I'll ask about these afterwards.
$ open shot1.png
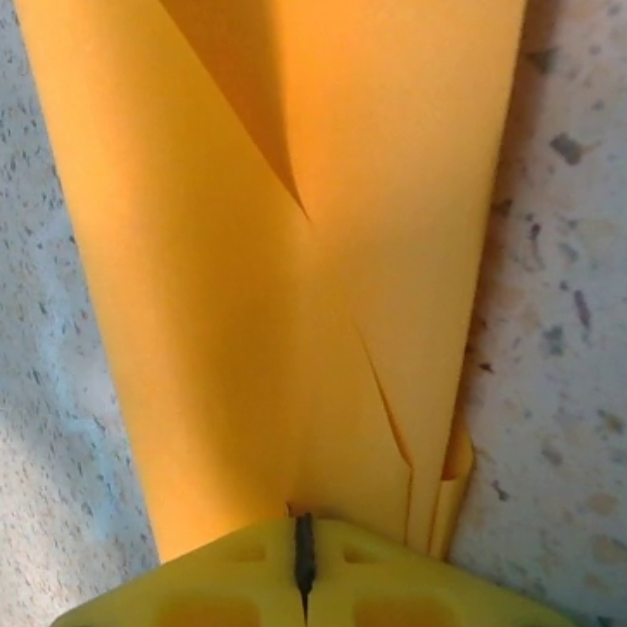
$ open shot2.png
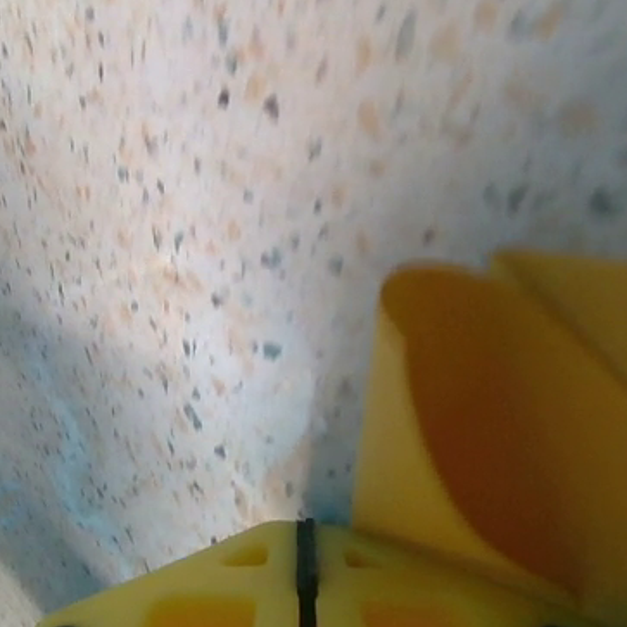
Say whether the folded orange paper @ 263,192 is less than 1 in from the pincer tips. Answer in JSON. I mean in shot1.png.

{"value": false}

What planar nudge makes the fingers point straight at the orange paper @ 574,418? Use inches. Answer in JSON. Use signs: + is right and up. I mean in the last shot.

{"right_in": 0.9, "up_in": 1.5}

